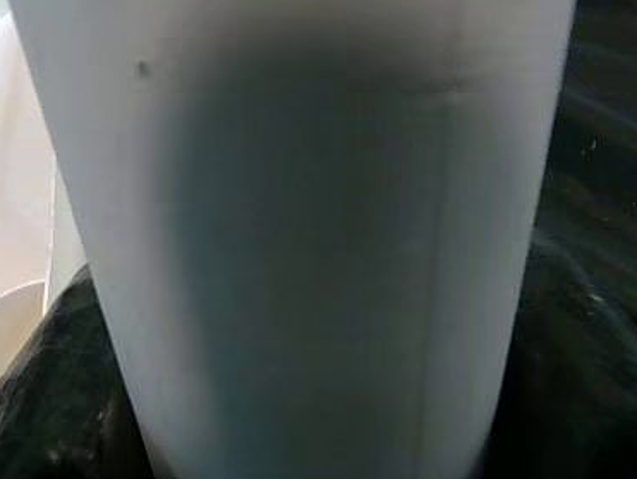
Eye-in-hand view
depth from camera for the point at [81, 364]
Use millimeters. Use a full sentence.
Seen from the camera, the point at [81, 364] lies at a depth of 63 mm.
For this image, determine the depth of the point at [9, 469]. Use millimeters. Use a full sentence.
The camera depth at the point at [9, 469] is 56 mm.
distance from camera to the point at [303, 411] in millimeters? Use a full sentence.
Relative to the camera, the point at [303, 411] sits at a depth of 56 mm.
